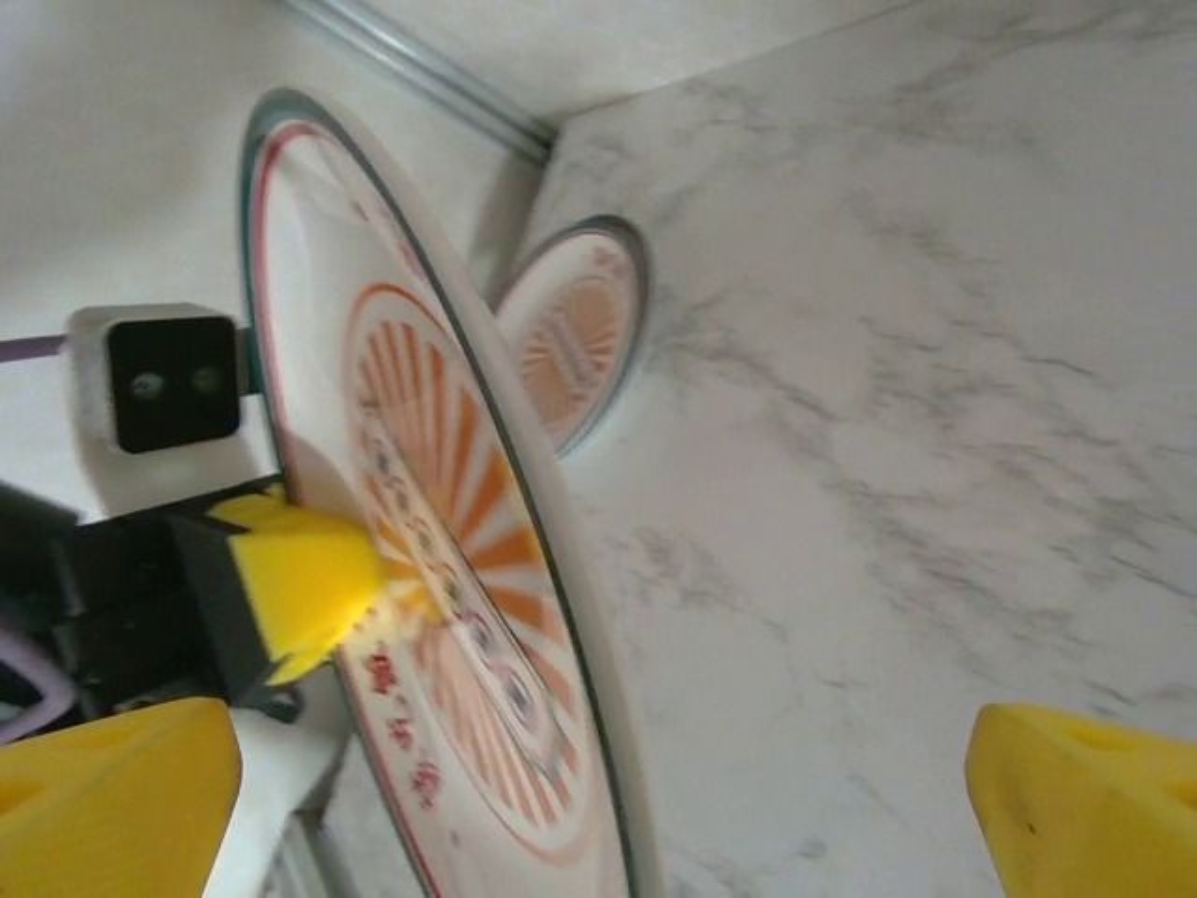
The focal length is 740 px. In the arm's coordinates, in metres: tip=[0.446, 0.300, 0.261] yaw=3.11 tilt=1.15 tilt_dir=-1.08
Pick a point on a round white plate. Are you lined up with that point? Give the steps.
Round white plate: at (492, 715)
Where the gripper would land, going straight down: (1167, 805)
Error right in the picture: about -0.047 m
Error up in the picture: about 0.010 m
Picture right, in the arm's axes = (cos(yaw), sin(yaw)) = (cos(3.11), sin(3.11)) = (-1.000, 0.032)
Picture up, in the arm's axes = (-sin(yaw), cos(yaw)) = (-0.032, -1.000)
Move = error right * picture right + error up * picture up = -0.047 * (-1.000, 0.032) + 0.010 * (-0.032, -1.000) = (0.047, -0.012) m
Goal = tip + move = (0.446, 0.300) + (0.047, -0.012) = (0.493, 0.288) m
Distance to move = sqrt(0.047^2 + (-0.012)^2) = 0.049 m
Lined up (within 0.02 m)? 0.049 >= 0.02, so no
